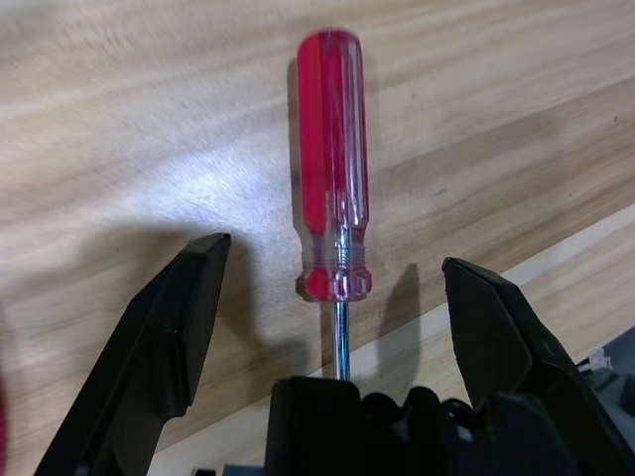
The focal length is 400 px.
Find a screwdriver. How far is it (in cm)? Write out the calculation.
Pixel: (331, 213)
Opposite edges: (302, 206), (368, 203)
Span in the image = √((368 - 302)² + (206 - 203)²) = 66 px
Actual span ≈ 2.0 cm
Depth = focal length · actual span / span in the image = 400 · 2.0 / 66 = 12.1 cm
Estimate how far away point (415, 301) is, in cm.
13.5
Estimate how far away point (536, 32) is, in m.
0.15
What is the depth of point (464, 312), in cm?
10.7
